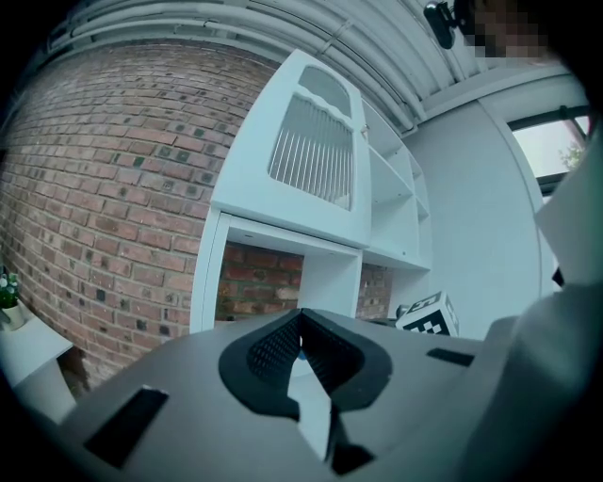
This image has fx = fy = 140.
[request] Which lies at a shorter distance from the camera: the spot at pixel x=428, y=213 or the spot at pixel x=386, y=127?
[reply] the spot at pixel x=386, y=127
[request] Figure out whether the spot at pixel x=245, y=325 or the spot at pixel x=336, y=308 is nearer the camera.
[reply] the spot at pixel x=245, y=325
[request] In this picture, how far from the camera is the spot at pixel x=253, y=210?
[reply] 17.8 centimetres
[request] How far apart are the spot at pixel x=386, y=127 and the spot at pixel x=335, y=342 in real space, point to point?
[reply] 86.6 centimetres
